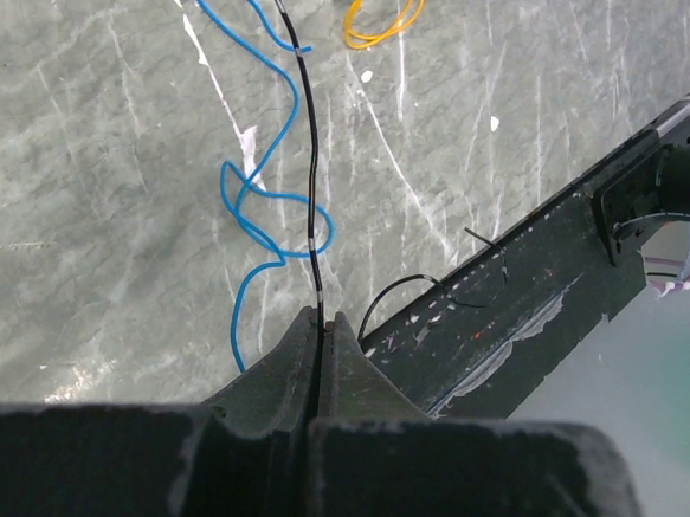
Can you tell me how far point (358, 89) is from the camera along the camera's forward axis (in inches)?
11.17

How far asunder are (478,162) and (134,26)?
219 millimetres

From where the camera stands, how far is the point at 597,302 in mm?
422

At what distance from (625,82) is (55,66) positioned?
423mm

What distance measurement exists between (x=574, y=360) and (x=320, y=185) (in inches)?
10.72

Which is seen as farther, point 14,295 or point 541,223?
point 541,223

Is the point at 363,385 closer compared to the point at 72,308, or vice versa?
the point at 363,385

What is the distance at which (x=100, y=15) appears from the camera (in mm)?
212

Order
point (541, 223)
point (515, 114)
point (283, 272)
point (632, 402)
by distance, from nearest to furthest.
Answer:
point (283, 272) < point (515, 114) < point (541, 223) < point (632, 402)

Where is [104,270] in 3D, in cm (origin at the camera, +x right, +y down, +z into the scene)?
(-10.5, 0.5, 22.2)

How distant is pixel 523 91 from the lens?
358 mm

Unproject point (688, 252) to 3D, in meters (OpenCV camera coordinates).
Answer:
(0.344, -0.006, 0.506)

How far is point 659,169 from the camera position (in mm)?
434

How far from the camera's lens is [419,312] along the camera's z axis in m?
0.322

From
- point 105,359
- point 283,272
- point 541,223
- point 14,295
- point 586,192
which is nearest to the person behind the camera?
point 14,295

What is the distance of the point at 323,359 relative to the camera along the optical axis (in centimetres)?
10.3

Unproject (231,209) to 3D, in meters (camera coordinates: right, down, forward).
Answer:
(-0.055, -0.024, 0.250)

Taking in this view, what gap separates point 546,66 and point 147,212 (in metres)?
0.297

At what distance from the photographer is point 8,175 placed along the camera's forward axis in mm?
200

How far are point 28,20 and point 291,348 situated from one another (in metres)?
0.182

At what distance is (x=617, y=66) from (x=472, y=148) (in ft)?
0.603

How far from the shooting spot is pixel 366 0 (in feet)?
0.924

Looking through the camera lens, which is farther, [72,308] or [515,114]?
[515,114]
